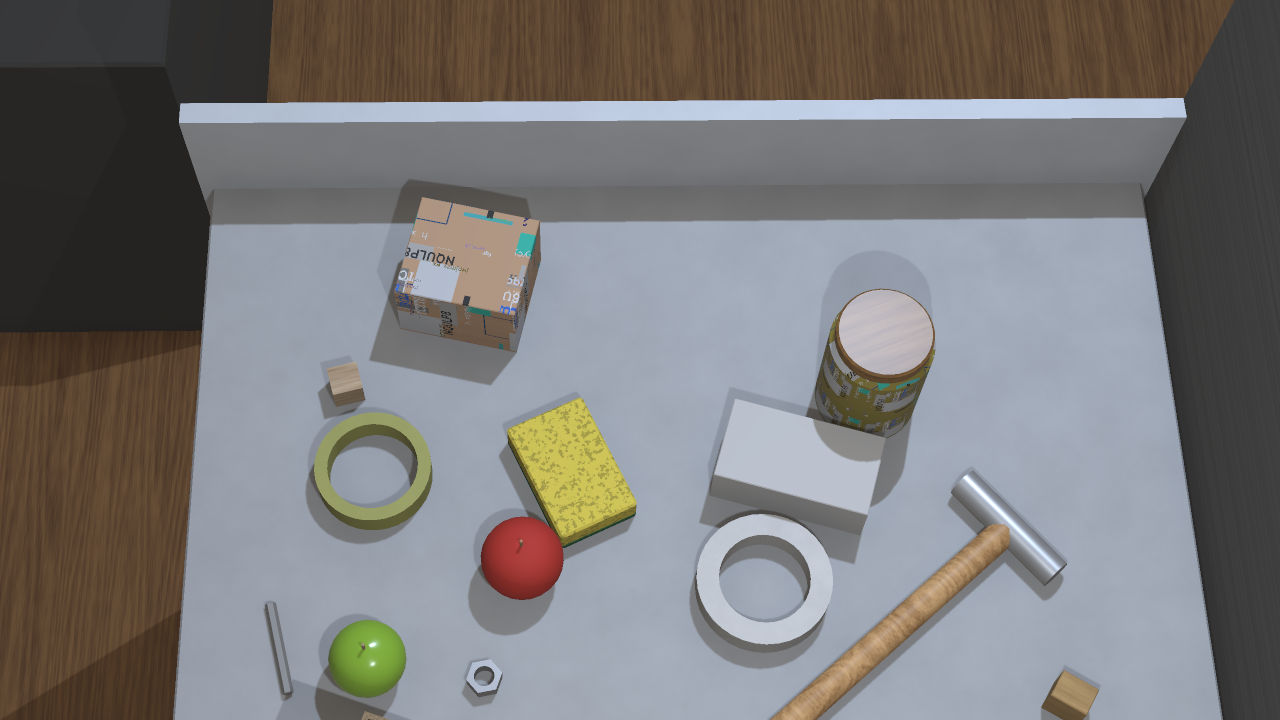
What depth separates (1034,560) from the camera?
165.4 centimetres

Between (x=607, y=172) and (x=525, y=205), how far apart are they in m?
0.081

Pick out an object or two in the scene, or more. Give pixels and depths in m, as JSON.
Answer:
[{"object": "jar", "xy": [875, 362], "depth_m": 1.605}, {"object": "nut", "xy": [484, 667], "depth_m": 1.615}]

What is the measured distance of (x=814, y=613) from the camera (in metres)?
1.628

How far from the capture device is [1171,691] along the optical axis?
1.634 m

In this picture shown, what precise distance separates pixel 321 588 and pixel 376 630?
91 mm

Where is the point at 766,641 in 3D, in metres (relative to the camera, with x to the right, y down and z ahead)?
(0.103, 0.229, 1.617)

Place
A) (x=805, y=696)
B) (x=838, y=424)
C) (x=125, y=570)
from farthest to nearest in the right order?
(x=125, y=570) > (x=838, y=424) > (x=805, y=696)

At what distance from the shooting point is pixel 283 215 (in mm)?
1796

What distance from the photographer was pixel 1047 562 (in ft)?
5.415

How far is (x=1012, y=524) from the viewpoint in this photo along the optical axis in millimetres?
1664

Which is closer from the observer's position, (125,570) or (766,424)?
(766,424)

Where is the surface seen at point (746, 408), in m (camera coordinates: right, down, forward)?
(0.090, 0.041, 1.675)

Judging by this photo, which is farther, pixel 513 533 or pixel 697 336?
pixel 697 336

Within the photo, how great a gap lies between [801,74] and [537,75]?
0.395 meters

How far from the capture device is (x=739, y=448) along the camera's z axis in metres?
1.660

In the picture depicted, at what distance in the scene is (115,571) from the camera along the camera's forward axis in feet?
8.591

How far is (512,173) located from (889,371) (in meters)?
0.411
